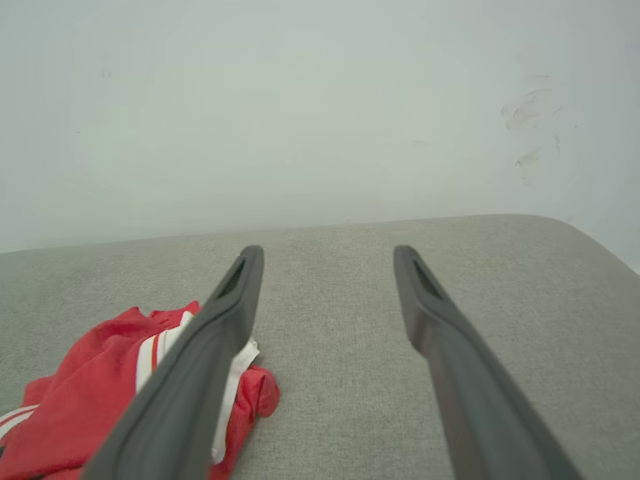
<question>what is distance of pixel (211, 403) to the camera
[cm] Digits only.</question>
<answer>6.6</answer>
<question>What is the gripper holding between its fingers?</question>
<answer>Nothing</answer>
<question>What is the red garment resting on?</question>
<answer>The red garment is resting on a flat grey surface.</answer>
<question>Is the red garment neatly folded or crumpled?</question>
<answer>Crumpled</answer>
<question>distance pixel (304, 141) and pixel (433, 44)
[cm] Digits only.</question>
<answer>26.7</answer>
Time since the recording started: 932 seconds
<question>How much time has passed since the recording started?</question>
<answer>932 seconds have passed since the recording started.</answer>
